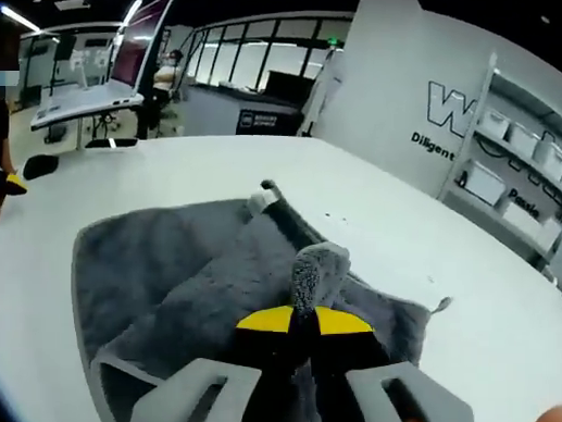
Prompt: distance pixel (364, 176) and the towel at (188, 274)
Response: 65.8 centimeters

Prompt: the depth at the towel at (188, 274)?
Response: 21.5 centimeters

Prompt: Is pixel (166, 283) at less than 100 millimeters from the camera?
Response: nope

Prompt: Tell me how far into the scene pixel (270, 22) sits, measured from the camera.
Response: 352.5 centimeters

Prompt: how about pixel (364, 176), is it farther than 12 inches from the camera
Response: yep

